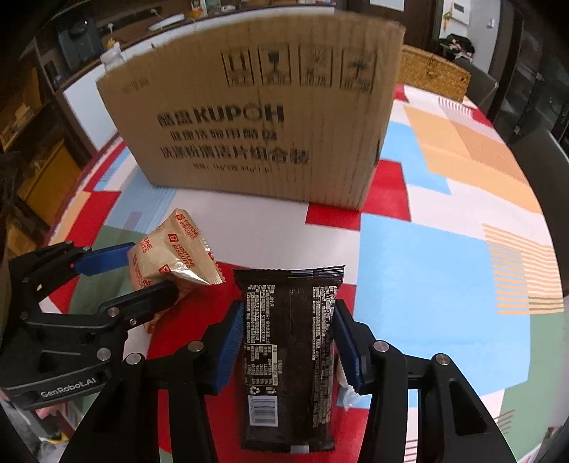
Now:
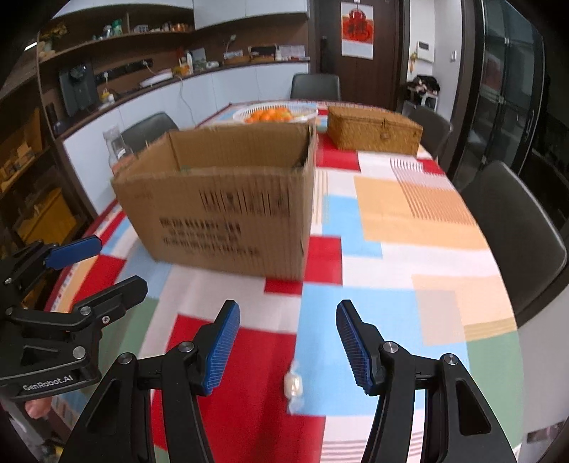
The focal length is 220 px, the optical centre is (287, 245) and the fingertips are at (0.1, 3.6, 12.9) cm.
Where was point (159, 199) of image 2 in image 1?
[158, 83]
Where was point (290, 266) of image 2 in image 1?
[351, 184]
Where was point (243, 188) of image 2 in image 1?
[300, 40]
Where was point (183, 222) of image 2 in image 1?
[192, 115]
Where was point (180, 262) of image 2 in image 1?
[186, 185]
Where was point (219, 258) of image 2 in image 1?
[242, 170]
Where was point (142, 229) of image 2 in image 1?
[136, 141]
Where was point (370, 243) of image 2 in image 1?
[435, 176]
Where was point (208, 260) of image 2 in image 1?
[226, 177]
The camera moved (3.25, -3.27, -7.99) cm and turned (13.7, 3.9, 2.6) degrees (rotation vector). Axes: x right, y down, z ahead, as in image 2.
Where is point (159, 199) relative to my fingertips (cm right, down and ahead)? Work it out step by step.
In image 1: (158, 83)
Lens distortion: too large to triangulate
Estimated depth ≈ 19.6 cm
Right of the camera ≈ -13.3 cm
Down from the camera ≈ -4.8 cm
From the fingertips = (right, down, depth) - fingertips = (-13.3, -4.8, 19.6) - (0.1, 3.6, 12.9) = (-13.4, -8.4, 6.7) cm
Would the fingertips close on that exact spot? no
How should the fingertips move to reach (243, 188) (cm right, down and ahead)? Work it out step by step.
In image 1: (300, 40)
Lens distortion: too large to triangulate
Estimated depth ≈ 17.2 cm
Right of the camera ≈ -3.6 cm
Down from the camera ≈ -4.6 cm
From the fingertips = (right, down, depth) - fingertips = (-3.6, -4.6, 17.2) - (0.1, 3.6, 12.9) = (-3.7, -8.2, 4.3) cm
Would the fingertips close on that exact spot? no
